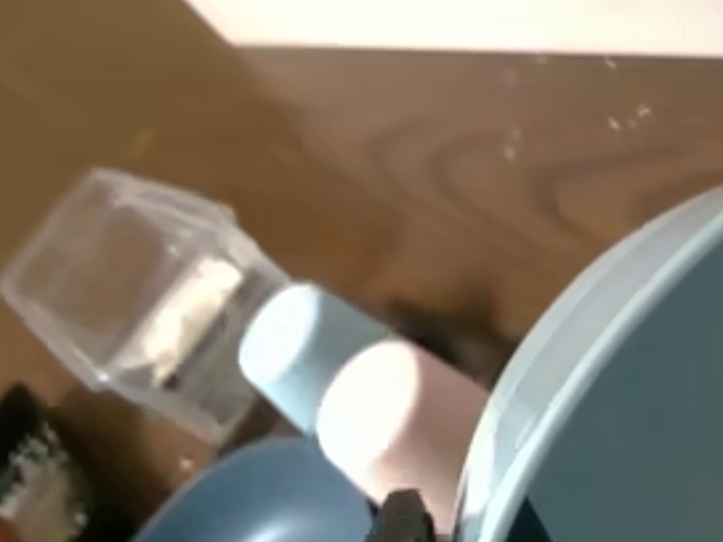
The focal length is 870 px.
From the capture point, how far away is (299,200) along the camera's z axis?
0.714 metres

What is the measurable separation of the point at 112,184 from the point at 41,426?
0.213 m

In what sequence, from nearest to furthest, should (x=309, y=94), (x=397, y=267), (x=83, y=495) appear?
(x=397, y=267) < (x=83, y=495) < (x=309, y=94)

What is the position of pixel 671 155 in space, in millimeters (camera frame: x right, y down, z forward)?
(166, -62, 445)

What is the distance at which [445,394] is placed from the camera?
1.133 feet

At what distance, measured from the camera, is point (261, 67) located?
0.984 m

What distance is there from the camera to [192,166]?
94.0 centimetres

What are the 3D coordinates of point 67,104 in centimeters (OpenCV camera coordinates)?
(-34.8, -20.0, 107.6)

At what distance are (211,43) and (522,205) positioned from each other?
0.733 m

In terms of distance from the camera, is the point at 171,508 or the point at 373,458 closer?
the point at 373,458

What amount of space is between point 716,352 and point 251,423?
18.44 inches

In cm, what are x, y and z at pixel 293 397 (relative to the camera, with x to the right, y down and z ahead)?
(-3.1, 6.0, 42.2)

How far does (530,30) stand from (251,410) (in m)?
0.317

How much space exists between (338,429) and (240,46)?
820 mm

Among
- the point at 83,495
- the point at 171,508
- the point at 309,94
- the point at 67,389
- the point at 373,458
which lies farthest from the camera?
the point at 309,94

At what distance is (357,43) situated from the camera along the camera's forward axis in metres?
0.829

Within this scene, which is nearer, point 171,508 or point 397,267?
point 171,508

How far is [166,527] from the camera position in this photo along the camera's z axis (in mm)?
463

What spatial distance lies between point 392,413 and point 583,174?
217 mm

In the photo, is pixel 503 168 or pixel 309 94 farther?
pixel 309 94

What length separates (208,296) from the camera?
0.563 meters

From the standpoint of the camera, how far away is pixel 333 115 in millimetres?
776

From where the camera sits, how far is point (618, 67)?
525 millimetres
